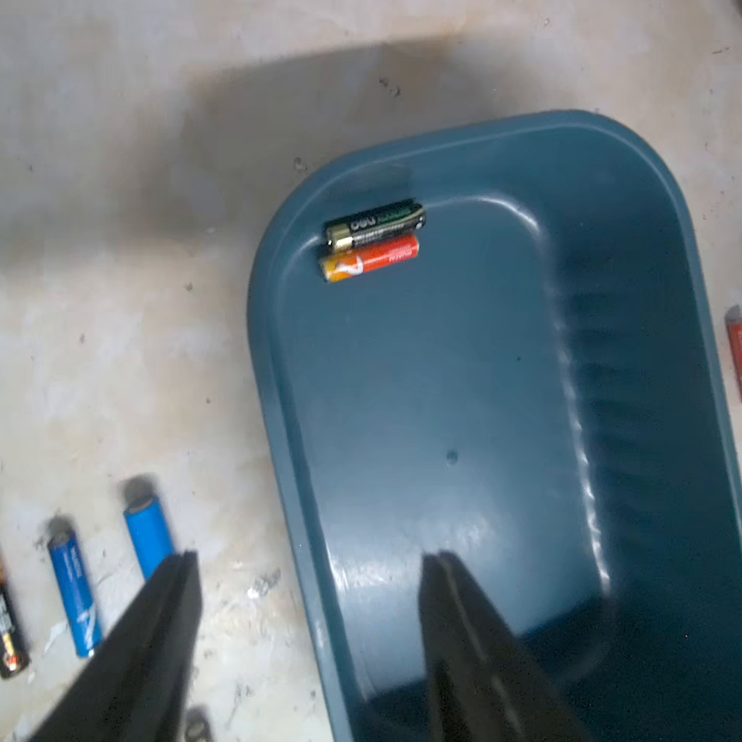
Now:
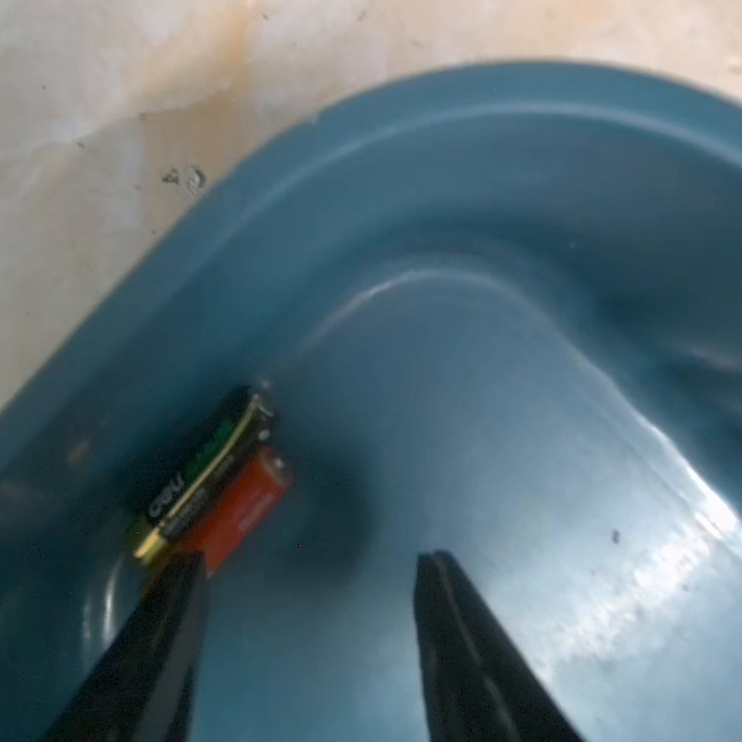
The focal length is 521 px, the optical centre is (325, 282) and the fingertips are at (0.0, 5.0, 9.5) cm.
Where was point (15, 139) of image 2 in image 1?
[312, 4]
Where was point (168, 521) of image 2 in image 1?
[359, 236]
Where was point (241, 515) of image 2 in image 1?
[393, 252]
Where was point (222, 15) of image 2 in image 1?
[442, 26]
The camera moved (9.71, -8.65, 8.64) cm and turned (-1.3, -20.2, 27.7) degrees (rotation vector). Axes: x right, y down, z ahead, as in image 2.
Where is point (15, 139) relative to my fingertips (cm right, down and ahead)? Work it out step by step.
Match in image 1: (312, 4)
Lens distortion: small
Without the rotation = (312, 4) rotated by (1.3, 20.2, -27.7) degrees = (357, -19)
Disparity in x = 357 - 15 = 342 px
Pixels from centre = 357 - 325 = 32 px
Depth = (focal length * move right - pixels from centre * move ahead) / disparity = (521 * 9.71 - 32 * 8.64) / 342 = (5058.91 - 276.48) / 342 = 4782.43 / 342 = 14.0 cm
Right of the camera ≈ -8.3 cm
Down from the camera ≈ -3.6 cm
From the fingertips = (right, down, depth) - fingertips = (-8.3, -3.6, 14.0) - (0.0, 5.0, 9.5) = (-8.3, -8.6, 4.5) cm
If I closed now, would that point be between the fingertips? no
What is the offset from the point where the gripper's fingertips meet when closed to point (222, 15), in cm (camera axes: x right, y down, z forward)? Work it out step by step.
Match in image 1: (442, 26)
Lens distortion: small
Without the rotation = (442, 26) rotated by (1.3, 20.2, -27.7) degrees = (492, -92)
Disparity in x = 492 - 222 = 270 px
Pixels from centre = 492 - 325 = 167 px
Depth = (focal length * move right - pixels from centre * move ahead) / disparity = (521 * 9.71 - 167 * 8.64) / 270 = (5058.91 - 1442.88) / 270 = 3616.03 / 270 = 13.4 cm
Right of the camera ≈ -2.6 cm
Down from the camera ≈ -6.4 cm
From the fingertips = (right, down, depth) - fingertips = (-2.6, -6.4, 13.4) - (0.0, 5.0, 9.5) = (-2.6, -11.4, 3.9) cm
If I closed now, would that point be between the fingertips? no
